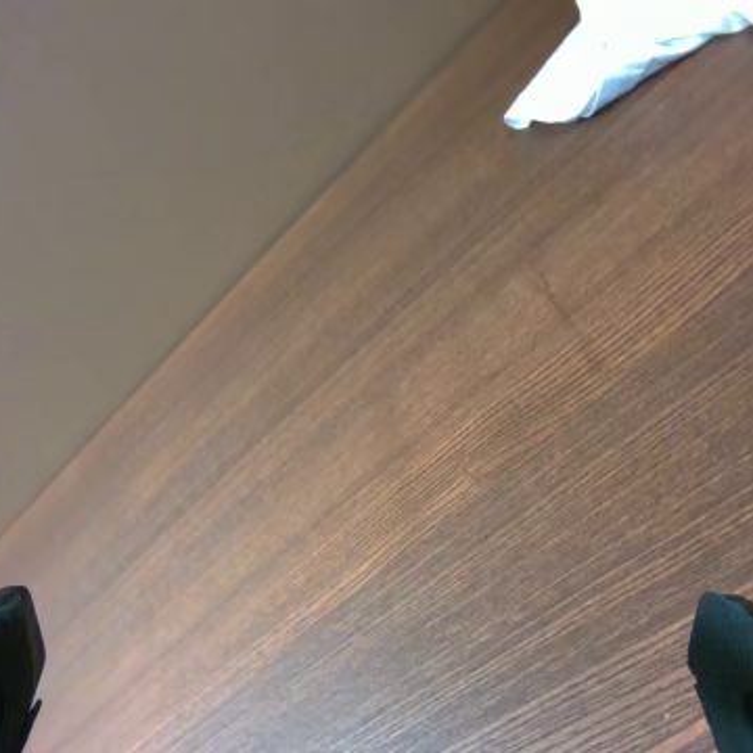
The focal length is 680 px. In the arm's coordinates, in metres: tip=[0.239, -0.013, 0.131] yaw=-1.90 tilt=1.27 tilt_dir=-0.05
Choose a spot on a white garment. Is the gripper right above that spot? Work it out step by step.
White garment: pixel (630, 34)
Where the gripper would land: below the picture
Offset right in the picture ~ 0.065 m
Offset up in the picture ~ 0.355 m
Picture right, in the arm's axes = (cos(yaw), sin(yaw)) = (cos(-1.90), sin(-1.90)) = (-0.323, -0.946)
Picture up, in the arm's axes = (-sin(yaw), cos(yaw)) = (0.946, -0.323)
Move = offset right * picture right + offset up * picture up = 0.065 * (-0.323, -0.946) + 0.355 * (0.946, -0.323) = (0.315, -0.176) m
New position = tip + move = (0.239, -0.013) + (0.315, -0.176) = (0.554, -0.189) m
Length of the move = sqrt(0.315**2 + (-0.176)**2) = 0.361 m
Lined up (within 0.02 m)? 0.361 >= 0.02, so no
